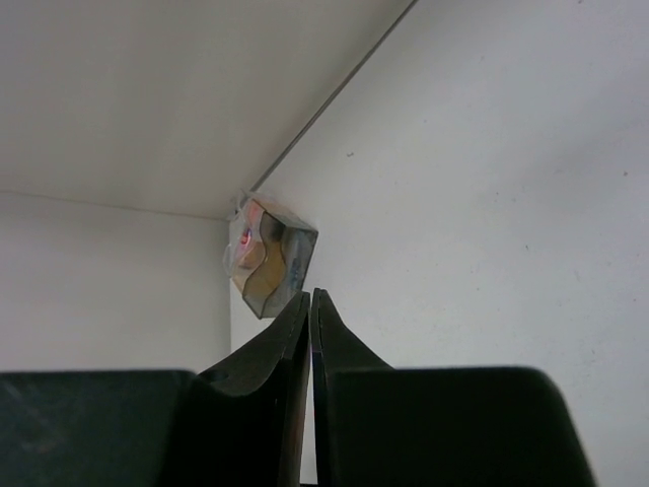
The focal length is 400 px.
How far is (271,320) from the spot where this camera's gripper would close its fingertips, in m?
0.621

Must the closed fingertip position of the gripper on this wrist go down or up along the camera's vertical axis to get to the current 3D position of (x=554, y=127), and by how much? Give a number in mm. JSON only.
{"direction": "up", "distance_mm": 117}

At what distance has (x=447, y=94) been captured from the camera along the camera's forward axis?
1.416 ft

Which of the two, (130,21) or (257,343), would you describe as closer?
(257,343)

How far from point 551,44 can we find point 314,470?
15.42 inches

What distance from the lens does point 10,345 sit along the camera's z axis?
2.422 feet

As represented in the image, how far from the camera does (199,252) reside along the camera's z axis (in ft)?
3.310

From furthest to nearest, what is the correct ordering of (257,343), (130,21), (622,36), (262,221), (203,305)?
(203,305) → (262,221) → (130,21) → (622,36) → (257,343)

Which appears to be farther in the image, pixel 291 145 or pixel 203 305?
pixel 203 305

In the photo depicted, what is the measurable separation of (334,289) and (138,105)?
0.439m

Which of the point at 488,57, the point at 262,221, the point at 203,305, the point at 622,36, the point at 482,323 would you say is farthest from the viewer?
the point at 203,305

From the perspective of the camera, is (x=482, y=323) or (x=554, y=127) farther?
(x=482, y=323)

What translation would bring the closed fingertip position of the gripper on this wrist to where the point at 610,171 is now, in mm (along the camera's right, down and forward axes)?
(211, -73, 137)

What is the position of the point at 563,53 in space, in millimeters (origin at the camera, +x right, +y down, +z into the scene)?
(195, -159, 326)

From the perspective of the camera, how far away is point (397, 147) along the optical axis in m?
0.494

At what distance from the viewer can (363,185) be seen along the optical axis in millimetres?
544

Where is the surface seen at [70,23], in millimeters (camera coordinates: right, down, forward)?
(-326, -284, 505)

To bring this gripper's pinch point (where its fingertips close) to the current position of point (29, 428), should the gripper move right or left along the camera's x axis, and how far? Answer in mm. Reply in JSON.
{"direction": "left", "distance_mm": 18}

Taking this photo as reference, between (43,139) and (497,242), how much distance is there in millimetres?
763

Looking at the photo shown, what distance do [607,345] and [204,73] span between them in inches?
23.66

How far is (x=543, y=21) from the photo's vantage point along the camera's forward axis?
34.5 centimetres

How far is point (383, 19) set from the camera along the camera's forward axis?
1.791 ft

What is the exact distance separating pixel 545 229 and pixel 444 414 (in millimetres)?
338

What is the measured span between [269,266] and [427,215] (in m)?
0.318

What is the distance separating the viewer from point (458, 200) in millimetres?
402

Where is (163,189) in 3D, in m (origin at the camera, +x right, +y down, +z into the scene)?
(-0.364, -0.128, 0.895)

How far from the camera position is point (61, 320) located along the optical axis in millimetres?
797
